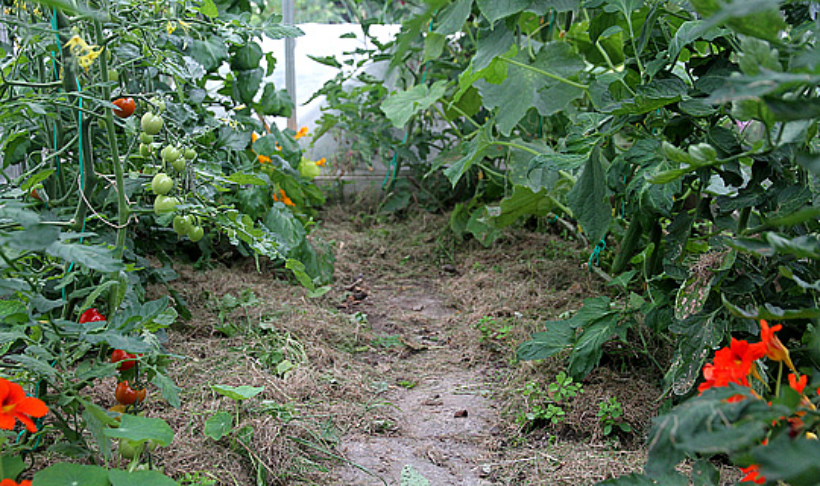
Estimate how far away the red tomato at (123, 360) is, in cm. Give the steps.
Endpoints: (110, 360), (136, 360)
Real size ≈ 4.4 cm
Size in the image = 136 - 110 = 26 px
Focal length ≈ 620 px
Distance from the camera = focal length * real size / size in the image = 620 * 4.4 / 26 = 104.9 cm
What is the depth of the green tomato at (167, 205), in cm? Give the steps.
Endpoints: (154, 203), (179, 203)
Real size ≈ 4.1 cm
Size in the image = 179 - 154 = 25 px
Distance from the camera = focal length * real size / size in the image = 620 * 4.1 / 25 = 101.7 cm
